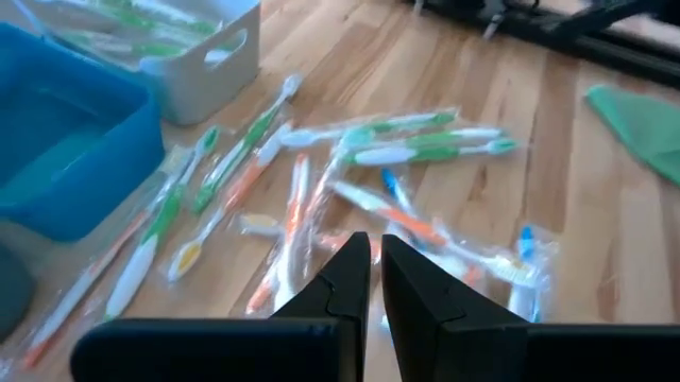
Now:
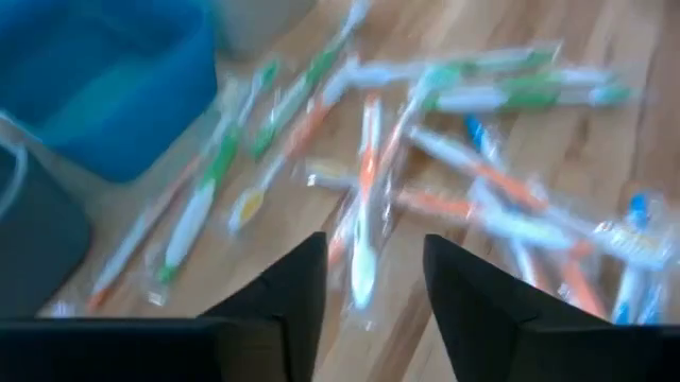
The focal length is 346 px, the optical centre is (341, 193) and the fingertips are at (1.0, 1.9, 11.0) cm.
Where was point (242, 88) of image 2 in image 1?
[186, 153]
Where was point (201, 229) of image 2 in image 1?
[142, 281]
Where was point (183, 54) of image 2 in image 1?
[128, 127]
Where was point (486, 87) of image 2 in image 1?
[398, 144]
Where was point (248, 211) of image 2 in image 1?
[186, 262]
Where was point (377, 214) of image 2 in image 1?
[299, 256]
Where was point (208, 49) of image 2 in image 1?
[155, 119]
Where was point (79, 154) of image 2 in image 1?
[28, 216]
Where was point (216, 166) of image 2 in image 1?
[159, 222]
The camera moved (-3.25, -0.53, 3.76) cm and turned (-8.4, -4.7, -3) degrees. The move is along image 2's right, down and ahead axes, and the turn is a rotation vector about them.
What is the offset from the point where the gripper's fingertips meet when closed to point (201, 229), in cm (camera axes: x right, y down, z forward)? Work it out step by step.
Match in image 1: (142, 281)
Lens distortion: small
Without the rotation = (142, 281) rotated by (8.4, 4.7, 3) degrees = (179, 217)
Parallax in x = 179 - 201 = -22 px
Pixels from centre = 179 - 341 = -162 px
Depth = (focal length * move right - pixels from centre * move ahead) / parallax = (346 * (-3.25) - (-162) * 3.76) / (-22) = (-1124.5 - (-609.12)) / (-22) = -515.38 / (-22) = 23.4 cm
Right of the camera = (x - centre x) * depth / focal length = (201 - 341) * 23.4 / 346 = -9.5 cm
Down from the camera = (y - centre y) * depth / focal length = (229 - 193) * 23.4 / 346 = 2.4 cm
From the fingertips = (right, down, depth) - fingertips = (-9.5, 2.4, 23.4) - (1.0, 1.9, 11.0) = (-10.5, 0.5, 12.4) cm
Would closing now pinch that exact spot? no
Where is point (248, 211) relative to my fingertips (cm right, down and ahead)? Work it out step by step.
Match in image 1: (186, 262)
Lens distortion: small
Without the rotation = (186, 262) rotated by (8.4, 4.7, 3) degrees = (219, 202)
Parallax in x = 219 - 248 = -29 px
Pixels from centre = 219 - 341 = -122 px
Depth = (focal length * move right - pixels from centre * move ahead) / parallax = (346 * (-3.25) - (-122) * 3.76) / (-29) = (-1124.5 - (-458.72)) / (-29) = -665.78 / (-29) = 23.0 cm
Right of the camera = (x - centre x) * depth / focal length = (248 - 341) * 23.0 / 346 = -6.2 cm
Down from the camera = (y - centre y) * depth / focal length = (211 - 193) * 23.0 / 346 = 1.2 cm
From the fingertips = (right, down, depth) - fingertips = (-6.2, 1.2, 23.0) - (1.0, 1.9, 11.0) = (-7.2, -0.7, 12.0) cm
Would closing now pinch that exact spot? no
